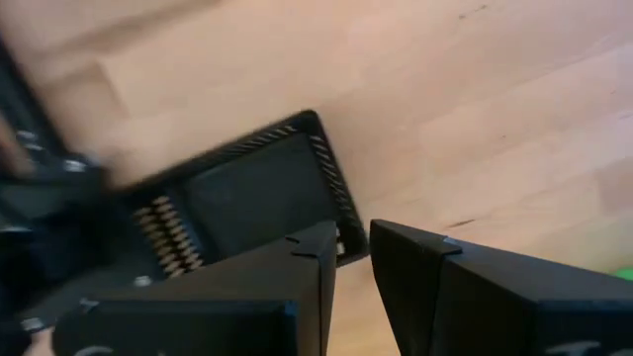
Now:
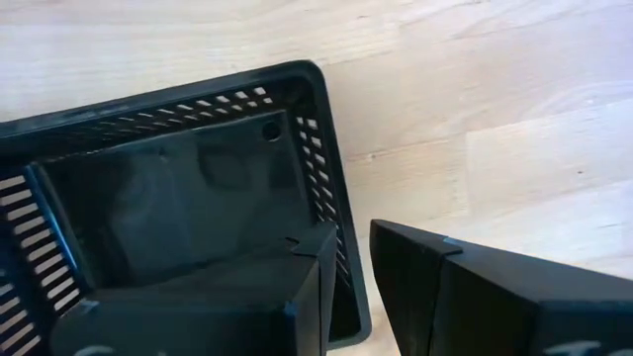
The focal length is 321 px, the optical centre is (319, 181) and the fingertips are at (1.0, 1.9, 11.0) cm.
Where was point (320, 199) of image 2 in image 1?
[335, 189]
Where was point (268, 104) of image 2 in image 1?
[294, 131]
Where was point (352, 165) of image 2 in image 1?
[349, 159]
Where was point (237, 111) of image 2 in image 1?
[276, 139]
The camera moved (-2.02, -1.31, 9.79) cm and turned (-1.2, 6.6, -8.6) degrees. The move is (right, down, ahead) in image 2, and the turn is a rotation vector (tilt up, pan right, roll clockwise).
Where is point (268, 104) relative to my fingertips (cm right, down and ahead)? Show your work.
Same point in image 1: (294, 131)
Lens distortion: small
With the camera's turn undone = (294, 131) rotated by (1.2, -6.6, 8.6) degrees = (265, 117)
Shift in y = 117 - 104 = 13 px
Pixels from centre = 117 - 181 = -64 px
Depth = (focal length * move down - pixels from centre * move ahead) / shift = (321 * (-1.31) - (-64) * 9.79) / 13 = (-420.51 - (-626.56)) / 13 = 206.05 / 13 = 15.9 cm
Right of the camera = (x - centre x) * depth / focal length = (268 - 319) * 15.9 / 321 = -2.5 cm
Down from the camera = (y - centre y) * depth / focal length = (104 - 181) * 15.9 / 321 = -3.8 cm
From the fingertips = (right, down, depth) - fingertips = (-2.5, -3.8, 15.9) - (1.0, 1.9, 11.0) = (-3.5, -5.7, 4.9) cm
Between the fingers? no
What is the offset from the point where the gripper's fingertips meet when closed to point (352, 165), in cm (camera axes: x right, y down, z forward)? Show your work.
Same point in image 1: (349, 159)
Lens distortion: small
With the camera's turn undone = (349, 159) rotated by (1.2, -6.6, 8.6) degrees = (316, 154)
Shift in x = 316 - 352 = -36 px
Pixels from centre = 316 - 319 = -3 px
Depth = (focal length * move right - pixels from centre * move ahead) / shift = (321 * (-2.02) - (-3) * 9.79) / (-36) = (-648.42 - (-29.37)) / (-36) = -619.05 / (-36) = 17.2 cm
Right of the camera = (x - centre x) * depth / focal length = (352 - 319) * 17.2 / 321 = 1.8 cm
Down from the camera = (y - centre y) * depth / focal length = (165 - 181) * 17.2 / 321 = -0.9 cm
From the fingertips = (right, down, depth) - fingertips = (1.8, -0.9, 17.2) - (1.0, 1.9, 11.0) = (0.8, -2.8, 6.2) cm
Between the fingers? no
